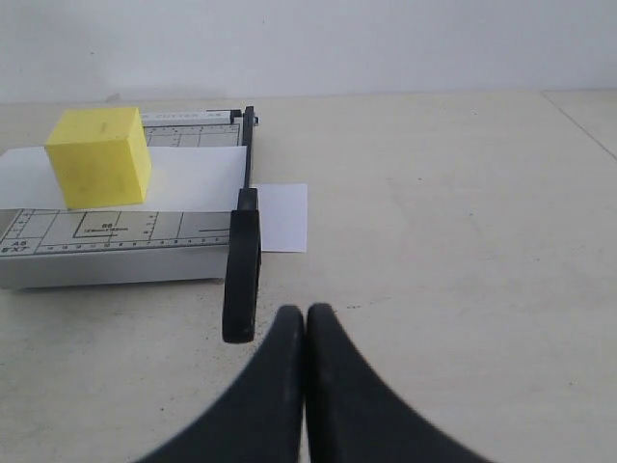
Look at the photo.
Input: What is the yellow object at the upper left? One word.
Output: Cube
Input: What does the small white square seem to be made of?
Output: It seems to be made of paper.
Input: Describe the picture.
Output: A yellow cube sits on a white sheet over a grey, box-like object with black lines, next to a long black object on a pale surface, with a dark gripper part at the bottom.
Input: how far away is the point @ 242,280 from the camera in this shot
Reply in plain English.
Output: The depth is 27.7 centimeters.
